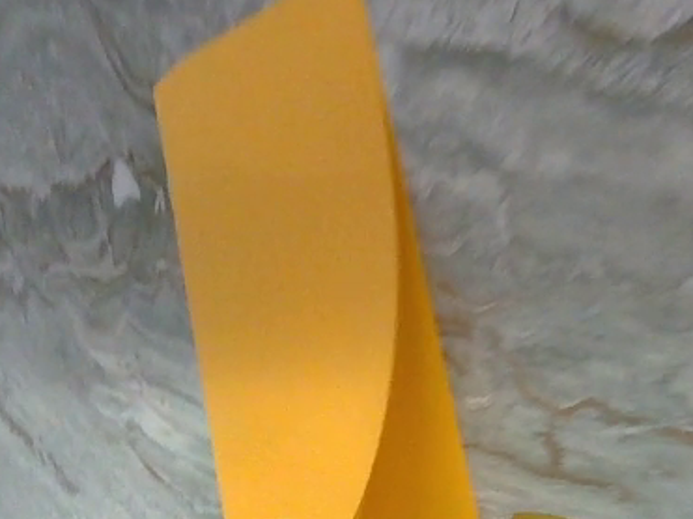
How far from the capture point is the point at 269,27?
0.671ft

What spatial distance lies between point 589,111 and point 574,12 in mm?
19

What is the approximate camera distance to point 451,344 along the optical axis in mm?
169

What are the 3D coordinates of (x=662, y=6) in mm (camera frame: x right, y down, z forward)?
(55, -44, 124)

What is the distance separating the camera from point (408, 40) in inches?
6.62

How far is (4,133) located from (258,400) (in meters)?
0.218

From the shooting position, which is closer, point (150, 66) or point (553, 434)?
point (553, 434)

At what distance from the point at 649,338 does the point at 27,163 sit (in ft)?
0.985

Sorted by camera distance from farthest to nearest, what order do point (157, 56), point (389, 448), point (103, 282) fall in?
point (103, 282) → point (157, 56) → point (389, 448)

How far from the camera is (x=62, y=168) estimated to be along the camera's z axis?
31.9 centimetres

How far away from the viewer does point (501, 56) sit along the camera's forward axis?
15.0cm

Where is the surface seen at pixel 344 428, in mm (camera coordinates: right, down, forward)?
(0, 47, 200)

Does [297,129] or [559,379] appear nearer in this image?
[559,379]

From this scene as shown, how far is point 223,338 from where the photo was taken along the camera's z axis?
241mm

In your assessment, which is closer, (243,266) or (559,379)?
(559,379)

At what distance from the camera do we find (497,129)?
0.502ft

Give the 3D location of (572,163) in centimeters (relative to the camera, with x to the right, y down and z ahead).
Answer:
(4.4, -1.9, 14.1)

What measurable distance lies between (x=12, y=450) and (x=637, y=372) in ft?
1.251

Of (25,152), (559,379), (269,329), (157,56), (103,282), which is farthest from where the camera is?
(25,152)

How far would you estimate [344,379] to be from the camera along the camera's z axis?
0.198 meters

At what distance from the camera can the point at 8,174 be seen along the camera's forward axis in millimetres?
366

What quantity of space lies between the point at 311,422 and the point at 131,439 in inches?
4.83

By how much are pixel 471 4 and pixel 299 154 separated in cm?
6.6
